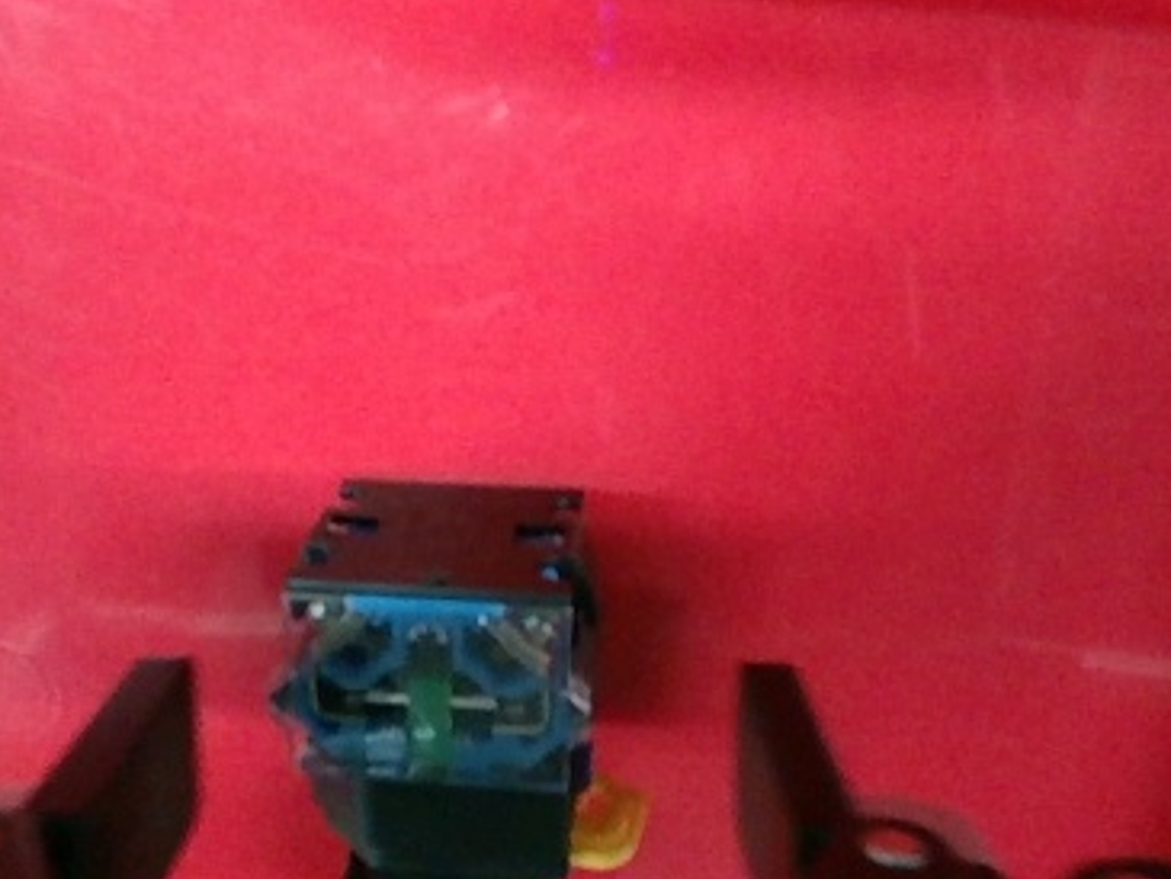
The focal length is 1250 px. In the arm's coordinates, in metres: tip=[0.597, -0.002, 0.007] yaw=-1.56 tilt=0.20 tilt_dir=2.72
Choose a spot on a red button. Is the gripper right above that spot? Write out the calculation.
Red button: at (437, 713)
Where the gripper would land: (464, 762)
Offset right in the picture ≈ 0.000 m
Offset up in the picture ≈ 0.020 m
Picture right, in the arm's axes = (cos(yaw), sin(yaw)) = (cos(-1.56), sin(-1.56)) = (0.011, -1.000)
Picture up, in the arm's axes = (-sin(yaw), cos(yaw)) = (1.000, 0.011)
Move = offset right × picture right + offset up × picture up = 0.000 × (0.011, -1.000) + 0.020 × (1.000, 0.011) = (0.020, 0.000) m
Target = tip + move = (0.597, -0.002) + (0.020, 0.000) = (0.617, -0.002) m
Length of the move = √(0.020² + 0.000²) = 0.02000 m
Lined up (within 0.02 m)? 0.02000 ≥ 0.02, so no
